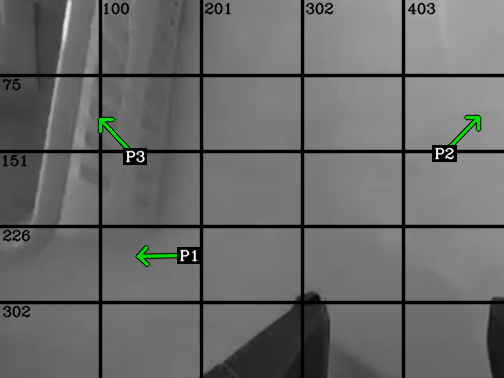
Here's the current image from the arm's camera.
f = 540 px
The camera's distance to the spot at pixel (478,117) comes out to 142 millimetres.
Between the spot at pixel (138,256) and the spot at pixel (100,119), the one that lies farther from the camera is the spot at pixel (138,256).
